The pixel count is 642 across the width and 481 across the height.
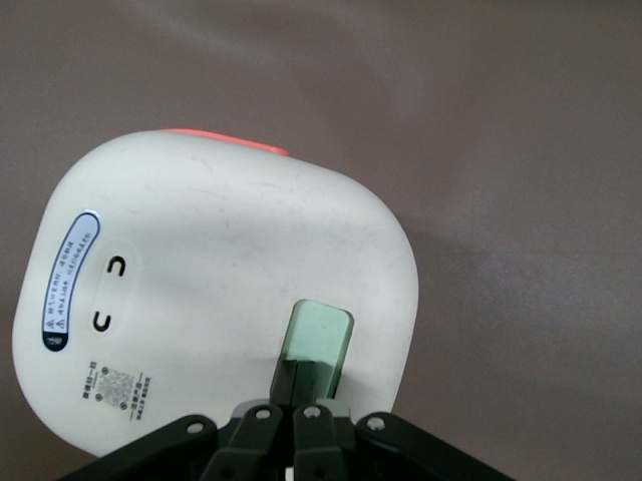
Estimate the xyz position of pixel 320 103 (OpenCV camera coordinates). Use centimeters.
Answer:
(-0.4, -12.2, 34.3)

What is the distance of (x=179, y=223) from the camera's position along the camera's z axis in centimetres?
17.1

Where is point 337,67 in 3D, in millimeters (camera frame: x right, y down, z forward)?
(11, -154, 342)

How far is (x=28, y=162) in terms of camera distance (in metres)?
0.37

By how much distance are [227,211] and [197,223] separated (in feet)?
0.05

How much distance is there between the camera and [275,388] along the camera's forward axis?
0.426ft

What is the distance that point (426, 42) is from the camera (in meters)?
0.34

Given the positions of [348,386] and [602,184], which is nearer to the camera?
[348,386]

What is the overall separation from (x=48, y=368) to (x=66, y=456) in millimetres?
253

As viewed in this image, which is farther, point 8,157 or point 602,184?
point 8,157

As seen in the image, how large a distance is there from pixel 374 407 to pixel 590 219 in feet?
0.85

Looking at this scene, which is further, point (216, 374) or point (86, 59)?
point (86, 59)

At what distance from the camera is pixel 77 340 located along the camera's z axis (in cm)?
17.6

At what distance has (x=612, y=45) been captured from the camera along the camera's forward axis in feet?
1.05

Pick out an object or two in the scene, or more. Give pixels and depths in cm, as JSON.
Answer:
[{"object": "pale green button", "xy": [319, 336], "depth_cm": 16.3}]

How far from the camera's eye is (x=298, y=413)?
111 mm

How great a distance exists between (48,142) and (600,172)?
50.1 centimetres

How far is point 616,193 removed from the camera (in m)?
0.31
